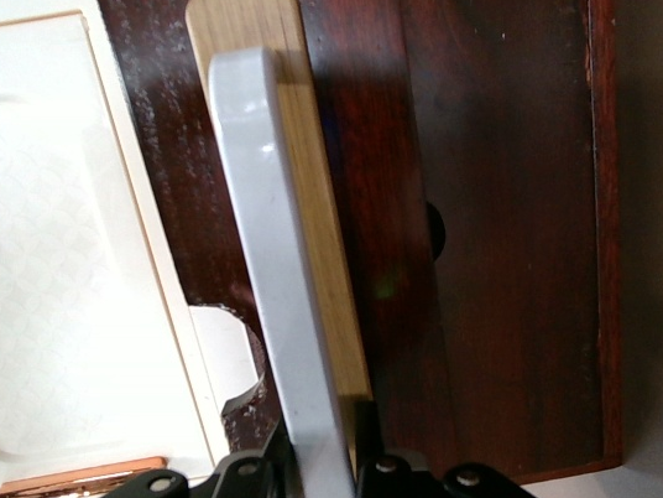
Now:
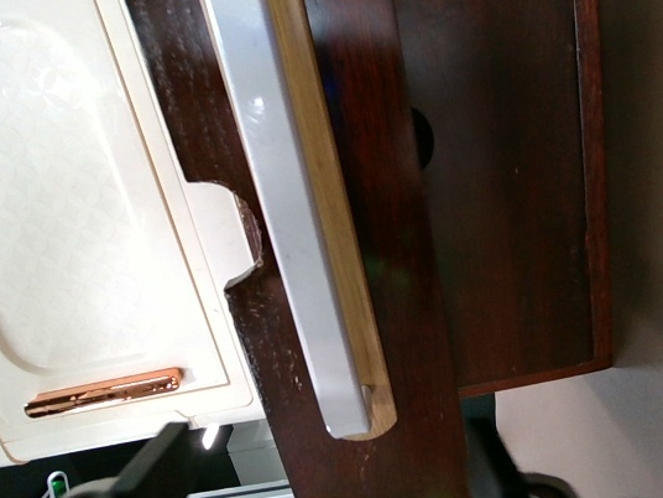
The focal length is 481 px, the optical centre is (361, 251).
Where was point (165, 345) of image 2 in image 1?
[149, 432]
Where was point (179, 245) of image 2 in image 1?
[172, 329]
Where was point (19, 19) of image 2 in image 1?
[19, 94]
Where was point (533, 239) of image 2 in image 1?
[544, 335]
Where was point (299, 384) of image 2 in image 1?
out of view
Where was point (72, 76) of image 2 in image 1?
[70, 152]
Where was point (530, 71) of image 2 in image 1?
[546, 168]
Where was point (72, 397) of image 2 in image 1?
[41, 488]
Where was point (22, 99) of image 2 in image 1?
[15, 174]
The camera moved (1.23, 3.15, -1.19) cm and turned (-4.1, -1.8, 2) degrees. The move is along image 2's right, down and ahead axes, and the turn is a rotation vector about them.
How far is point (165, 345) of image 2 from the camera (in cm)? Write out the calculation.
In image 1: (149, 432)
Lens distortion: small
Without the rotation = (149, 432) rotated by (4.1, 1.8, -2) degrees = (177, 398)
Shift in y = 398 - 345 = 53 px
Pixels from centre = 398 - 251 = 147 px
Depth = (focal length * move down - pixels from centre * move ahead) / shift = (481 * 3.15 - 147 * (-1.19)) / 53 = (1515.15 - (-174.93)) / 53 = 1690.08 / 53 = 31.9 cm
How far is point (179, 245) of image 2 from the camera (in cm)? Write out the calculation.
In image 1: (172, 329)
Lens distortion: small
Without the rotation = (172, 329) rotated by (4.1, 1.8, -2) degrees = (193, 299)
Shift in y = 299 - 245 = 54 px
Pixels from centre = 299 - 251 = 48 px
Depth = (focal length * move down - pixels from centre * move ahead) / shift = (481 * 3.15 - 48 * (-1.19)) / 54 = (1515.15 - (-57.12)) / 54 = 1572.27 / 54 = 29.1 cm
